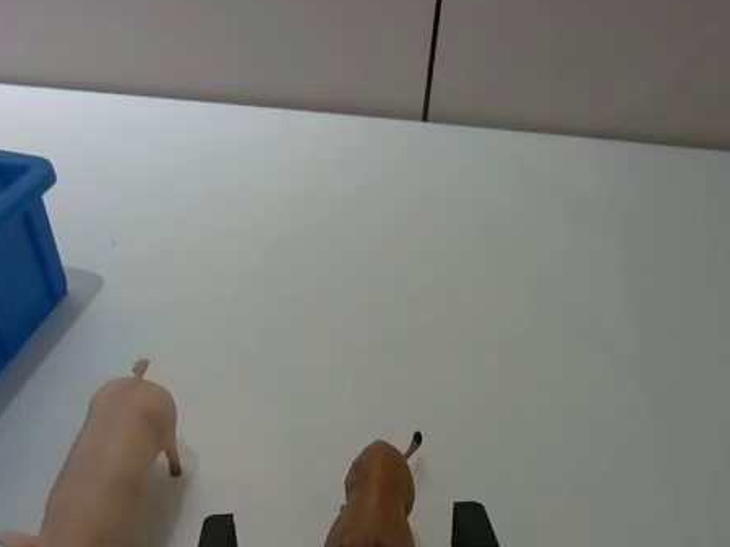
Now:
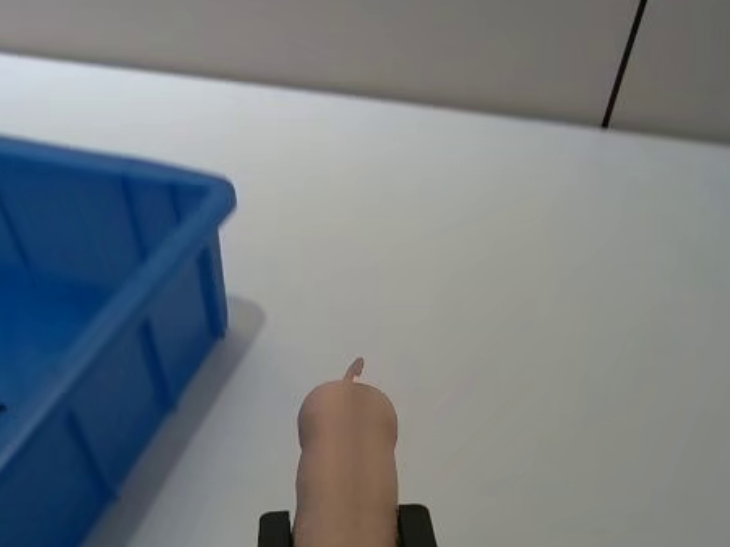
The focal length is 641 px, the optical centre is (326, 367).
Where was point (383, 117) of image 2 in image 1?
[229, 116]
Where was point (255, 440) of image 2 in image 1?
[84, 378]
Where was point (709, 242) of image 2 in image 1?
[496, 204]
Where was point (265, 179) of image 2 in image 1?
[115, 172]
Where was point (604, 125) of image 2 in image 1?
[423, 119]
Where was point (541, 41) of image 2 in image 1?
[359, 44]
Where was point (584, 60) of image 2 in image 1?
[398, 59]
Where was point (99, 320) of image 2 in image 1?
out of view
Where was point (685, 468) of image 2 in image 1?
[446, 373]
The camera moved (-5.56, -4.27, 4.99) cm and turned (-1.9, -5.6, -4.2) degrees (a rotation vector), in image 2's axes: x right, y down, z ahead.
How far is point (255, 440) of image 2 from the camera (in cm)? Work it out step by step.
In image 1: (84, 378)
Lens distortion: small
Without the rotation = (84, 378) rotated by (1.9, 5.6, 4.2) degrees = (154, 342)
Disparity in x = 154 - 255 = -101 px
Pixels from centre = 154 - 326 = -172 px
Depth = (focal length · move right - pixels from centre · move ahead) / disparity = (641 · (-5.56) - (-172) · 4.99) / (-101) = (-3563.96 - (-858.28)) / (-101) = -2705.68 / (-101) = 26.8 cm
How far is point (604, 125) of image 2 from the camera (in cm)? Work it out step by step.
In image 1: (423, 119)
Lens distortion: small
Without the rotation = (423, 119) rotated by (1.9, 5.6, 4.2) degrees = (510, 99)
Disparity in x = 510 - 604 = -94 px
Pixels from centre = 510 - 326 = 184 px
Depth = (focal length · move right - pixels from centre · move ahead) / disparity = (641 · (-5.56) - 184 · 4.99) / (-94) = (-3563.96 - 918.16) / (-94) = -4482.12 / (-94) = 47.7 cm
